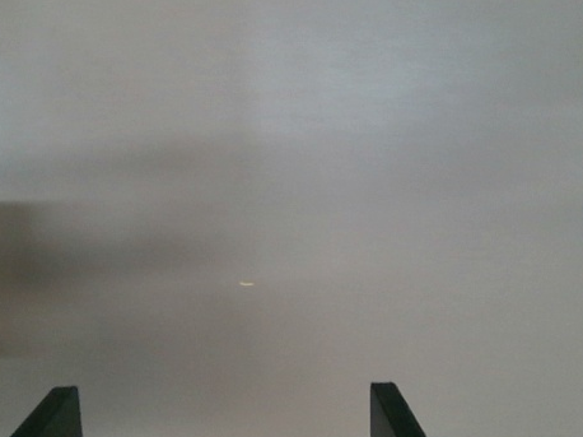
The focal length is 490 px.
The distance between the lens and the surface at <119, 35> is 0.493 m.
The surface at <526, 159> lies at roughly 0.542 m from the camera.
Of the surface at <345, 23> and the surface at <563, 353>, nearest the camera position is the surface at <345, 23>.
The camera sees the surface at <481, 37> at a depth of 0.516 m.
